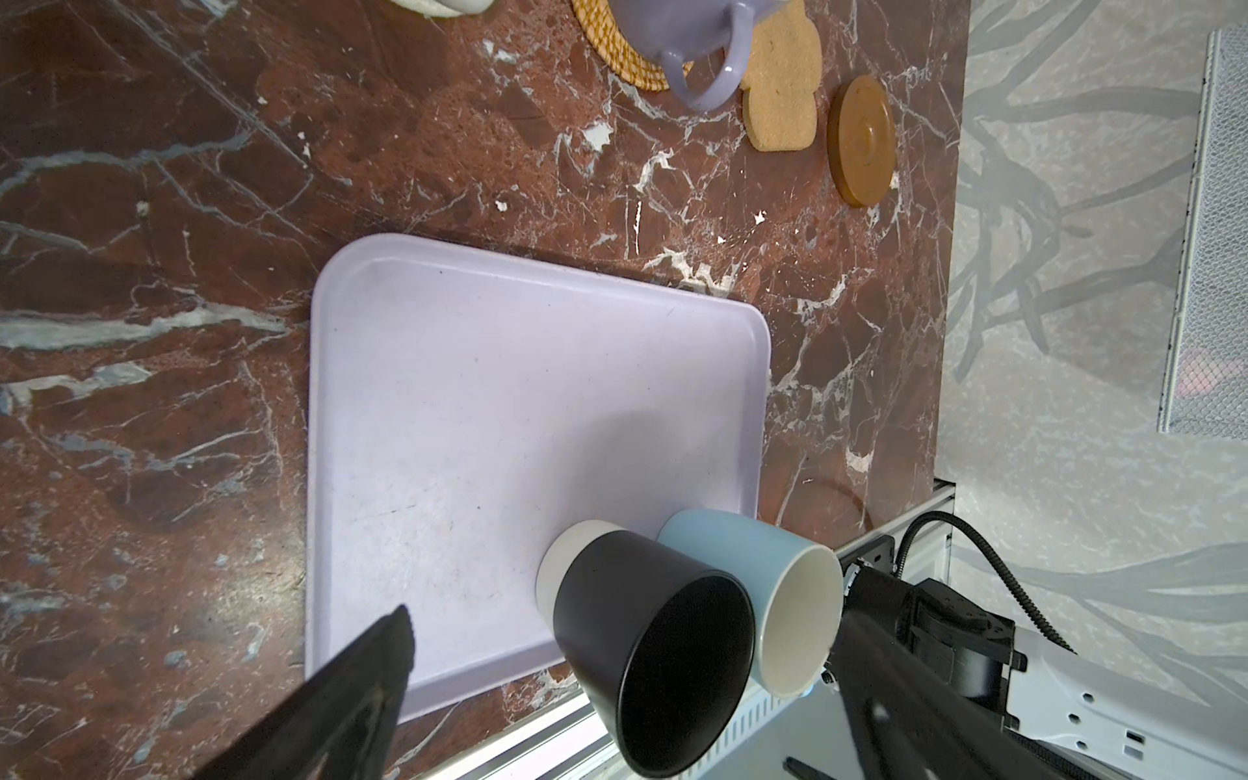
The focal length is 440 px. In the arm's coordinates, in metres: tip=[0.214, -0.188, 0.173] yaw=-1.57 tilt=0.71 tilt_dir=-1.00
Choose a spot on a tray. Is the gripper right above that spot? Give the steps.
Tray: pixel (526, 396)
Spot straight below the gripper: (429, 467)
Offset right in the image ≈ 0.053 m
Offset up in the image ≈ 0.030 m
Image right, in the arm's axes = (cos(yaw), sin(yaw)) = (cos(-1.57), sin(-1.57)) = (0.001, -1.000)
Image up, in the arm's axes = (-sin(yaw), cos(yaw)) = (1.000, 0.001)
Move = offset right × image right + offset up × image up = 0.053 × (0.001, -1.000) + 0.030 × (1.000, 0.001) = (0.030, -0.053) m
Goal = tip + move = (0.214, -0.188) + (0.030, -0.053) = (0.244, -0.241) m
Length of the move = √(0.030² + (-0.053)²) = 0.061 m
Lined up (within 0.02 m)? 0.061 ≥ 0.02, so no
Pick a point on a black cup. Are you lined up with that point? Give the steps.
Black cup: pixel (652, 615)
Spot straight below the gripper: (429, 467)
Offset right in the image ≈ 0.062 m
Offset up in the image ≈ -0.048 m
Image right, in the arm's axes = (cos(yaw), sin(yaw)) = (cos(-1.57), sin(-1.57)) = (0.001, -1.000)
Image up, in the arm's axes = (-sin(yaw), cos(yaw)) = (1.000, 0.001)
Move = offset right × image right + offset up × image up = 0.062 × (0.001, -1.000) + (-0.048) × (1.000, 0.001) = (-0.048, -0.062) m
Goal = tip + move = (0.214, -0.188) + (-0.048, -0.062) = (0.166, -0.250) m
Length of the move = √((-0.048)² + (-0.062)²) = 0.078 m
Lined up (within 0.02 m)? 0.078 ≥ 0.02, so no
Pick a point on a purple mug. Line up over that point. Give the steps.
Purple mug: pixel (673, 30)
Spot straight below the gripper: (429, 467)
Offset right in the image ≈ 0.126 m
Offset up in the image ≈ 0.219 m
Image right, in the arm's axes = (cos(yaw), sin(yaw)) = (cos(-1.57), sin(-1.57)) = (0.001, -1.000)
Image up, in the arm's axes = (-sin(yaw), cos(yaw)) = (1.000, 0.001)
Move = offset right × image right + offset up × image up = 0.126 × (0.001, -1.000) + 0.219 × (1.000, 0.001) = (0.219, -0.126) m
Goal = tip + move = (0.214, -0.188) + (0.219, -0.126) = (0.433, -0.314) m
Length of the move = √(0.219² + (-0.126)²) = 0.253 m
Already lined up (within 0.02 m)? 0.253 ≥ 0.02, so no
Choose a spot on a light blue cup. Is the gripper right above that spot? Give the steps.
Light blue cup: pixel (799, 637)
Spot straight below the gripper: (429, 467)
Offset right in the image ≈ 0.185 m
Offset up in the image ≈ -0.110 m
Image right, in the arm's axes = (cos(yaw), sin(yaw)) = (cos(-1.57), sin(-1.57)) = (0.001, -1.000)
Image up, in the arm's axes = (-sin(yaw), cos(yaw)) = (1.000, 0.001)
Move = offset right × image right + offset up × image up = 0.185 × (0.001, -1.000) + (-0.110) × (1.000, 0.001) = (-0.110, -0.185) m
Goal = tip + move = (0.214, -0.188) + (-0.110, -0.185) = (0.104, -0.373) m
Length of the move = √((-0.110)² + (-0.185)²) = 0.215 m
Lined up (within 0.02 m)? 0.215 ≥ 0.02, so no
